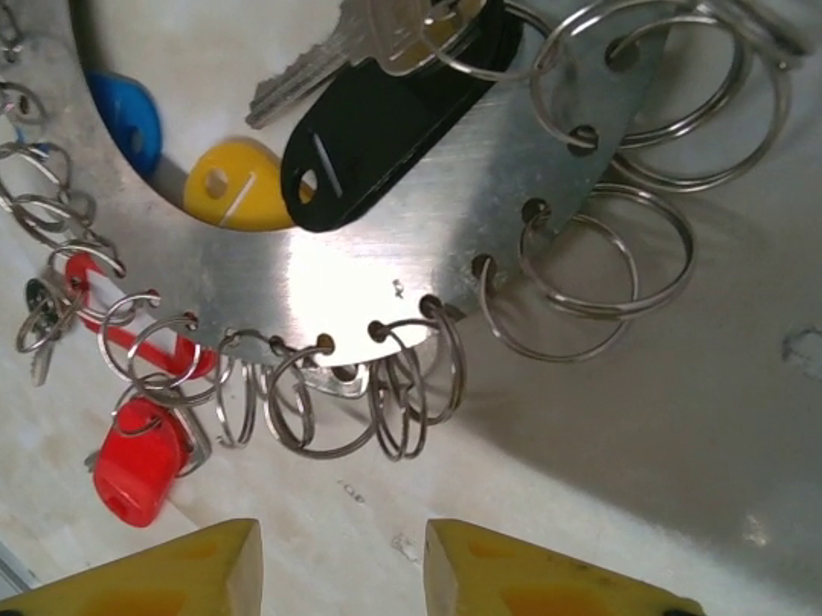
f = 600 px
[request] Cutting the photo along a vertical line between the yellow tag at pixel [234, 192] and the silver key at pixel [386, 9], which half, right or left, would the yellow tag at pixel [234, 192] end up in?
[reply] left
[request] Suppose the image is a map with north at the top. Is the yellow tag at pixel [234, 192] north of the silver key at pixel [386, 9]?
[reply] no
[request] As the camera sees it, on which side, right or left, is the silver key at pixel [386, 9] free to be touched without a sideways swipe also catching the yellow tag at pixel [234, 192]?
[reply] right
